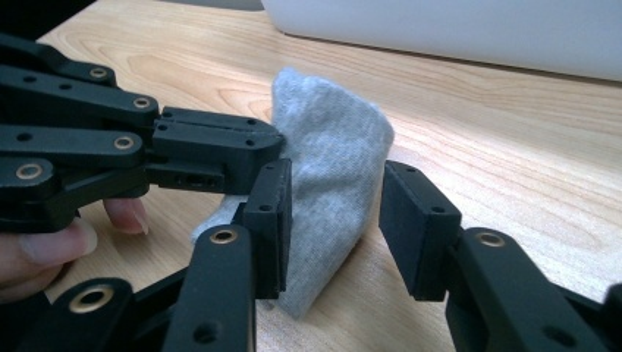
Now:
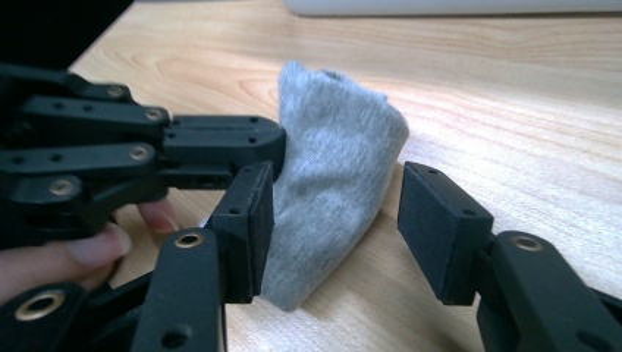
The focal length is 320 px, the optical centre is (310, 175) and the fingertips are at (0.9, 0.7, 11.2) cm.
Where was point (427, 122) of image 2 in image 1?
[405, 152]
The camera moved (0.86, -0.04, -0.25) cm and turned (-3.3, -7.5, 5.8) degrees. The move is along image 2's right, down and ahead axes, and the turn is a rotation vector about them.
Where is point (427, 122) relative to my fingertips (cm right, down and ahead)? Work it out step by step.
Match in image 1: (405, 152)
Lens distortion: small
Corrected for the turn = (405, 152) rotated by (3.3, 7.5, -5.8) degrees = (449, 120)
Parallax in x = 449 - 427 = 22 px
Pixels from centre = 449 - 310 = 139 px
Depth = (focal length · move right - pixels from centre · move ahead) / parallax = (320 · 0.86 - 139 · (-0.25)) / 22 = (275.2 - (-34.75)) / 22 = 309.95 / 22 = 14.1 cm
Right of the camera = (x - centre x) · depth / focal length = (427 - 310) · 14.1 / 320 = 5.2 cm
Down from the camera = (y - centre y) · depth / focal length = (122 - 175) · 14.1 / 320 = -2.3 cm
From the fingertips = (right, down, depth) - fingertips = (5.2, -2.3, 14.1) - (0.9, 0.7, 11.2) = (4.3, -3.0, 2.9) cm
If I closed now, would that point be between the fingertips? no
